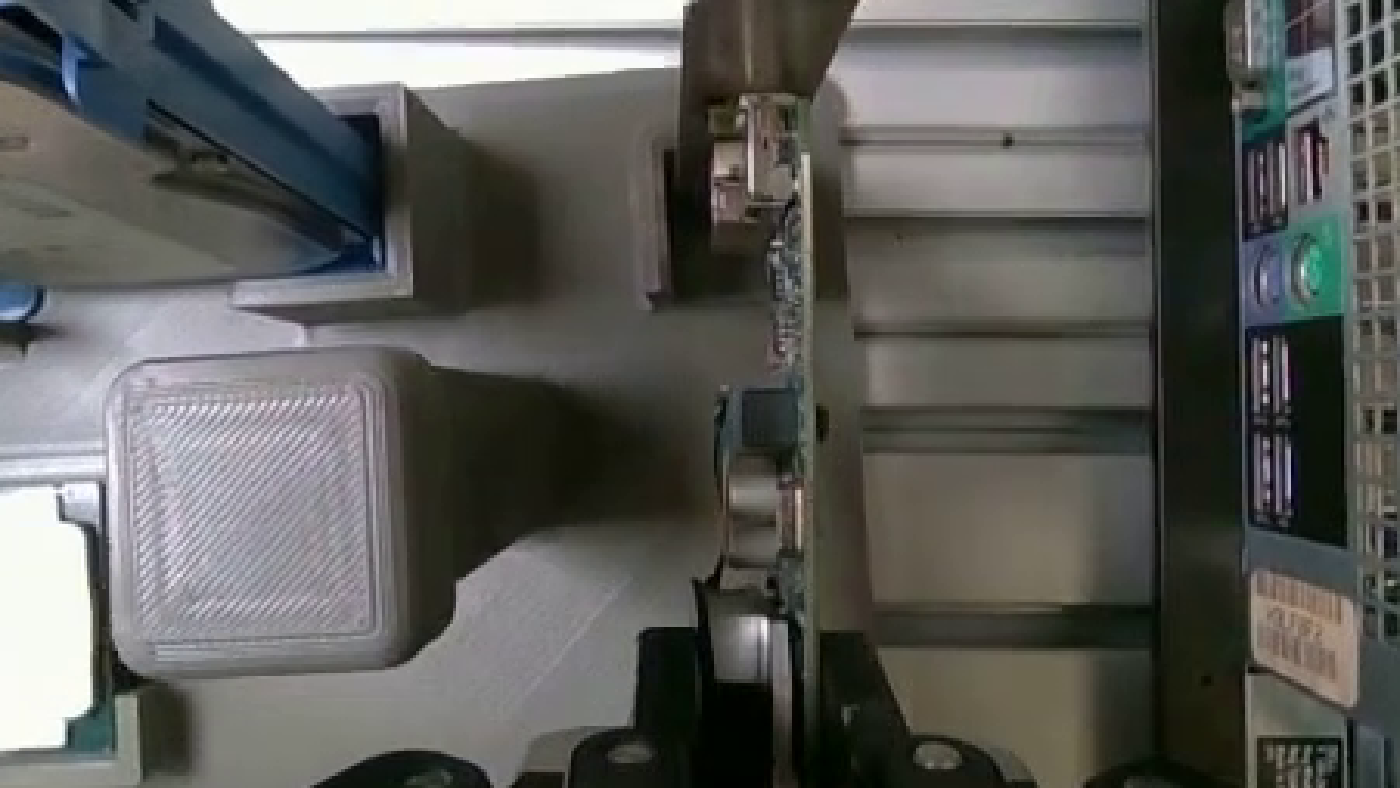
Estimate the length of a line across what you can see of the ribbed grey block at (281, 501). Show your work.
Physical size ≈ 2.9 cm
Edges: (274, 352), (289, 671)
Apparent size = sqrt((289 - 274)^2 + (671 - 352)^2) = 319 px
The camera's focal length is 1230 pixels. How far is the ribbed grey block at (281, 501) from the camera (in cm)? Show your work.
Distance from the camera = focal length * physical size / apparent size = 1230 * 2.9 / 319 = 11.2 cm
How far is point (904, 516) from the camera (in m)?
0.252
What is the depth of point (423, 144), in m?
0.223
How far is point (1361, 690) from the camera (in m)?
0.189
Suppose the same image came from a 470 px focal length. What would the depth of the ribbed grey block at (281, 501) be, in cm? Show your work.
Distance from the camera = focal length * physical size / apparent size = 470 * 2.9 / 319 = 4.3 cm
